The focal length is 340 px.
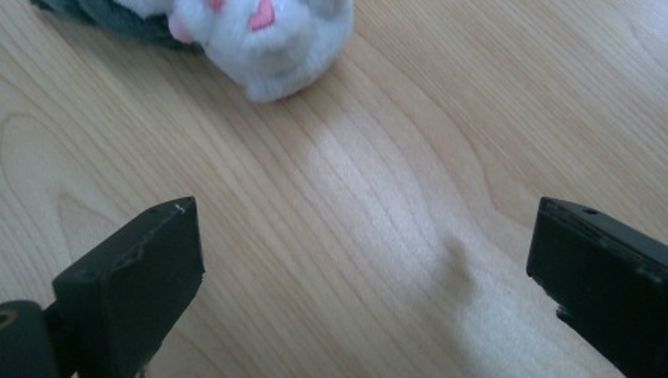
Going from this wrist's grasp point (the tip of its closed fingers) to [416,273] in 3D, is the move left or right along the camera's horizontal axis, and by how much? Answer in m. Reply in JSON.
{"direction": "right", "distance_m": 0.020}

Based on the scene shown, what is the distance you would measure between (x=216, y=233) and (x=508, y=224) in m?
0.106

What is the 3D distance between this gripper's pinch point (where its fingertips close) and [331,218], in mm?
16

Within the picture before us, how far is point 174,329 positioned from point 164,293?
52mm

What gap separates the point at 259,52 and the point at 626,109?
14.9cm

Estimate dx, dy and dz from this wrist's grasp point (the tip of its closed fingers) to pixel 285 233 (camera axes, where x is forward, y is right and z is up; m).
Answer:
(0.011, -0.026, -0.010)

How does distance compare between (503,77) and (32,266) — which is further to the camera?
(503,77)

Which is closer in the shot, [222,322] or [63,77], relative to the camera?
[222,322]

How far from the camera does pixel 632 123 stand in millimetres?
139

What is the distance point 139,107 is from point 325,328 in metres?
0.111

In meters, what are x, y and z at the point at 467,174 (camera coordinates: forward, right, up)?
(0.131, 0.051, 0.006)

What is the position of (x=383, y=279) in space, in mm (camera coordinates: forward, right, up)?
(119, 17, -32)

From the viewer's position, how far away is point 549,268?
0.080 metres

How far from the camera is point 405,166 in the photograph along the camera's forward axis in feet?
0.431

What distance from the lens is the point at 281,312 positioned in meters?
0.115

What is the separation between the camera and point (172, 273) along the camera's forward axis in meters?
0.074

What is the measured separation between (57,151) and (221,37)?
0.271 feet

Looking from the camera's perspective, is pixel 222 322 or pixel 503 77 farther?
pixel 503 77

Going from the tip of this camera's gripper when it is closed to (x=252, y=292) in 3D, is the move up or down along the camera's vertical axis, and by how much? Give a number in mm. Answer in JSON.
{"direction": "down", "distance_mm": 29}

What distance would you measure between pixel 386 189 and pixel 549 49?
0.098 metres

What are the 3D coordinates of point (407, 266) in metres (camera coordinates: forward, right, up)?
(0.121, 0.026, -0.028)

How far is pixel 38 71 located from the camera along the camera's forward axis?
0.141 m

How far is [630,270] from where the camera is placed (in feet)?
0.200

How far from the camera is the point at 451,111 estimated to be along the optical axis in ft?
0.455

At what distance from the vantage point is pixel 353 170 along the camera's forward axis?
0.130 m
